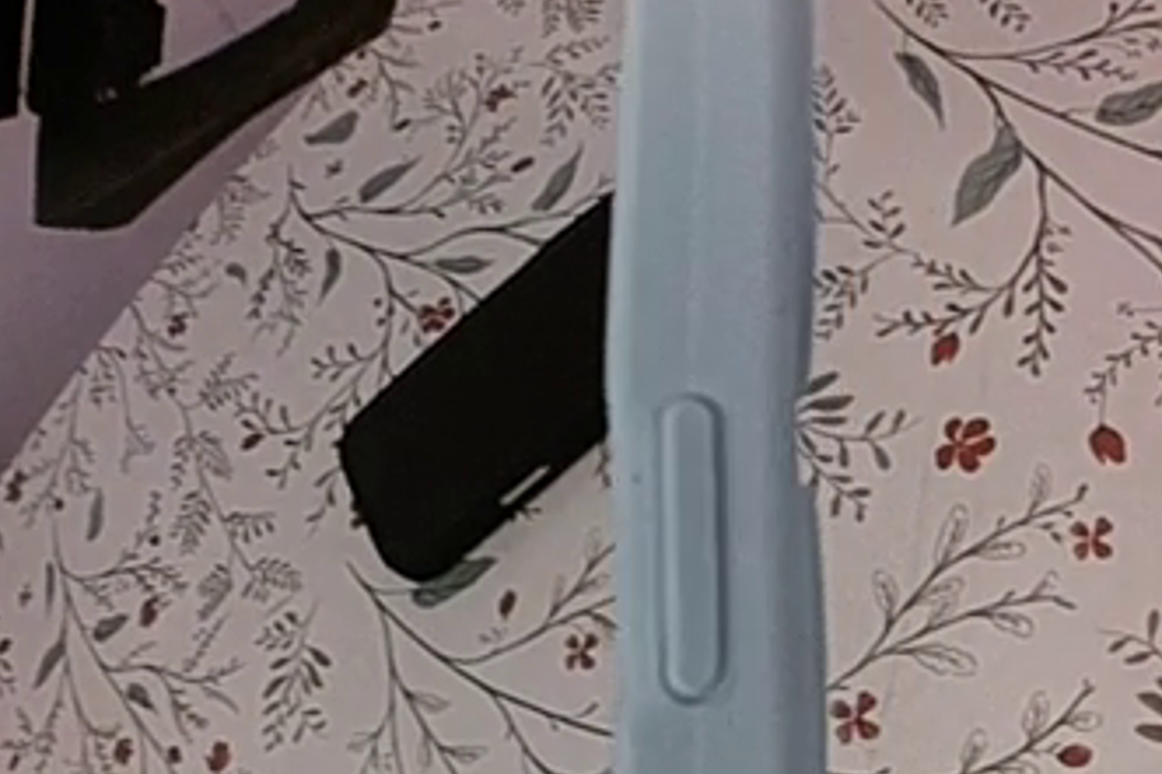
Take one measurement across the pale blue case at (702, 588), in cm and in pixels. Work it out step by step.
True span ≈ 1.1 cm
Edges: (622, 590), (821, 586)
Span in pixels = sqrt((821 - 622)^2 + (590 - 586)^2) = 199 px
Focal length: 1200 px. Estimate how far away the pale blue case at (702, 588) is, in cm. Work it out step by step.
Distance = focal length * true span / span in pixels = 1200 * 1.1 / 199 = 6.6 cm
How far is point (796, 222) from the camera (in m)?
0.068
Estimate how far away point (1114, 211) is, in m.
0.329
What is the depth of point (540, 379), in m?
0.378
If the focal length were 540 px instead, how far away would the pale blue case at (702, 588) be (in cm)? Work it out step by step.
Distance = focal length * true span / span in pixels = 540 * 1.1 / 199 = 3.0 cm
